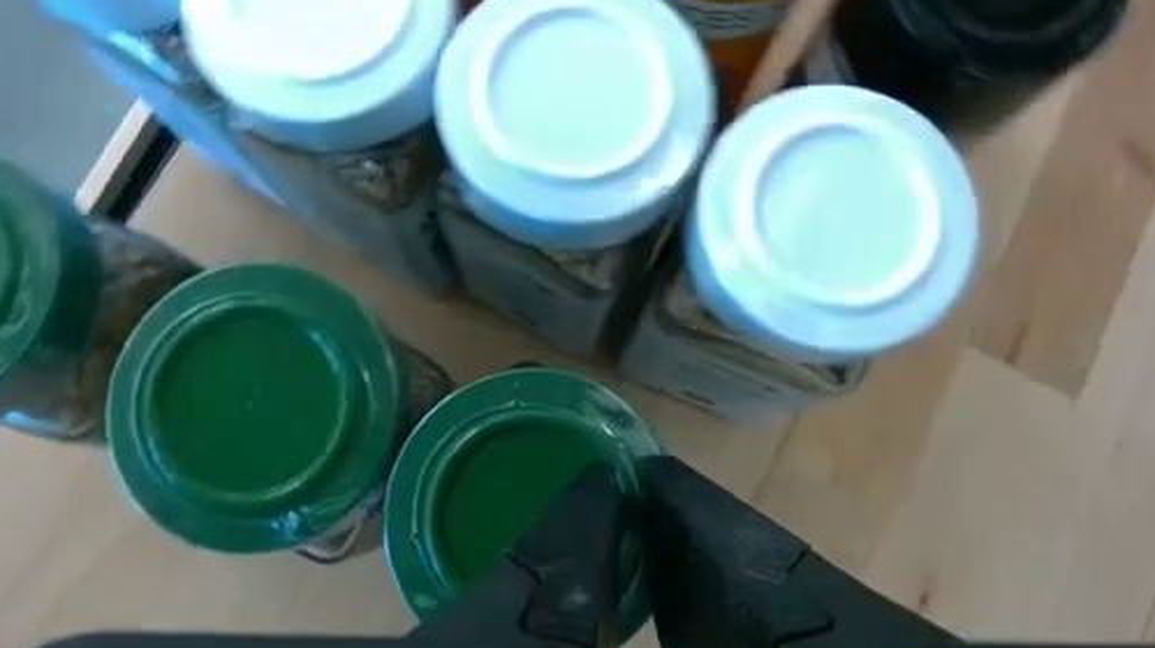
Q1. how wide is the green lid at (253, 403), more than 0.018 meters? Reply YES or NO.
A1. YES.

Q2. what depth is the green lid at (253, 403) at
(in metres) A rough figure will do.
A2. It's roughly 0.11 meters from the lens.

